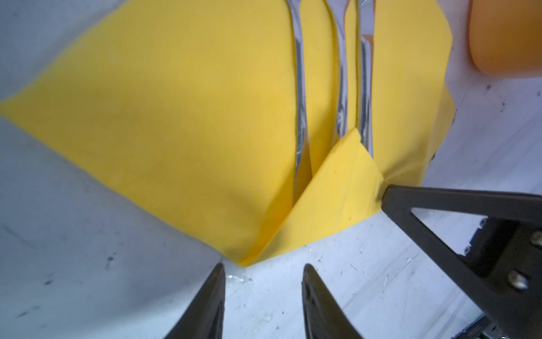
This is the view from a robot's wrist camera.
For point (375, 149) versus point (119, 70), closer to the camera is point (119, 70).
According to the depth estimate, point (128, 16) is 7.0 cm from the camera.
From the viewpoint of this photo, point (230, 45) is 8.5 cm away.
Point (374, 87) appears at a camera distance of 12.4 cm.
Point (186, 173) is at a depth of 8.6 cm.
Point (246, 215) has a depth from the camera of 10.3 cm.
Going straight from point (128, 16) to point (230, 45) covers 3.8 cm.
